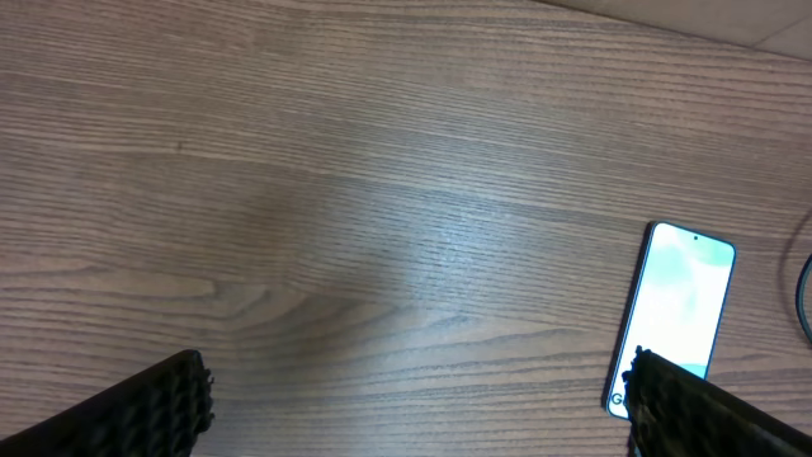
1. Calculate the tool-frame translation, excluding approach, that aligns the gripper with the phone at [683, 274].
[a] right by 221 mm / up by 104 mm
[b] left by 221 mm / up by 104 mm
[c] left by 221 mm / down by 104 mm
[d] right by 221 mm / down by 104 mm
[d] right by 221 mm / down by 104 mm
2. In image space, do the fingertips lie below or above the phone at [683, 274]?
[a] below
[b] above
[a] below
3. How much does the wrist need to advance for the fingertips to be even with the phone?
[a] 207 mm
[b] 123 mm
[a] 207 mm
